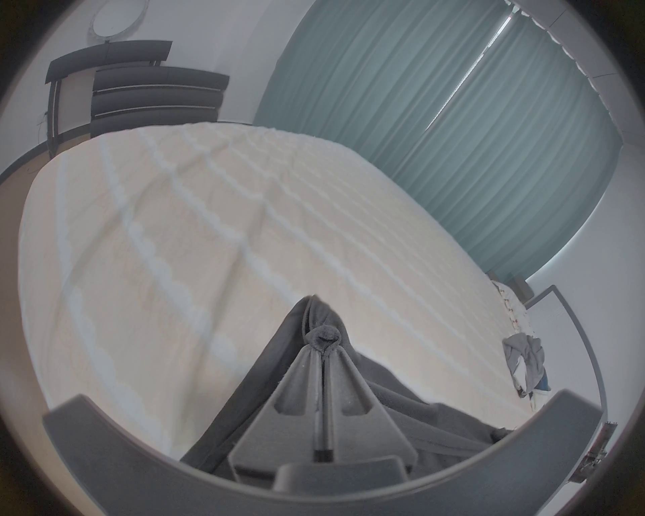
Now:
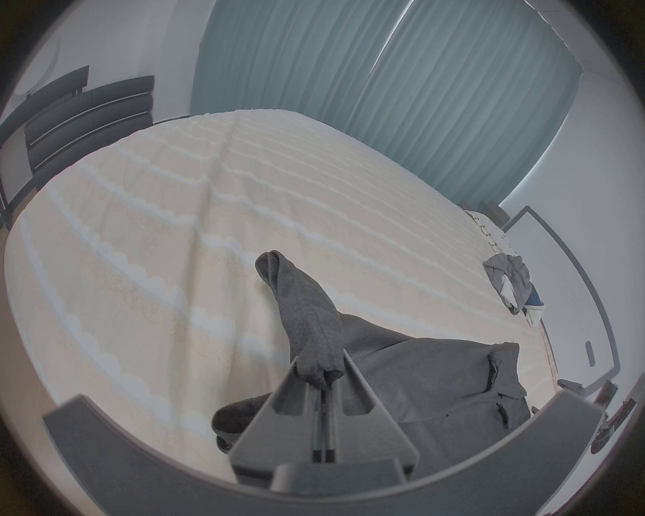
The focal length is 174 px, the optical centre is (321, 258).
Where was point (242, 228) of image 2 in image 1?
[294, 261]
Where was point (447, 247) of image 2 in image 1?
[475, 319]
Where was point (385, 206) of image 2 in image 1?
[425, 266]
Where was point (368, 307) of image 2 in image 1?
[399, 374]
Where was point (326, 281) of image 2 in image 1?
[366, 340]
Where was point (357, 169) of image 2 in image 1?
[403, 222]
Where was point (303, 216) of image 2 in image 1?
[353, 262]
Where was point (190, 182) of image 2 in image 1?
[249, 194]
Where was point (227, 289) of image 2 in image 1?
[268, 327]
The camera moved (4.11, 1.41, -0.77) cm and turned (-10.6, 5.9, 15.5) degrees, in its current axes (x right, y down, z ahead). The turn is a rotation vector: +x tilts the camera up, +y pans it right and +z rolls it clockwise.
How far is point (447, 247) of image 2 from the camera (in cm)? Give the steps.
Same point in image 1: (475, 319)
Lens distortion: too large to triangulate
Depth by eye: about 43.9 cm
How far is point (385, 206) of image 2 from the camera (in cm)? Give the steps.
Same point in image 1: (425, 266)
Lens distortion: too large to triangulate
Depth by eye: about 41.0 cm
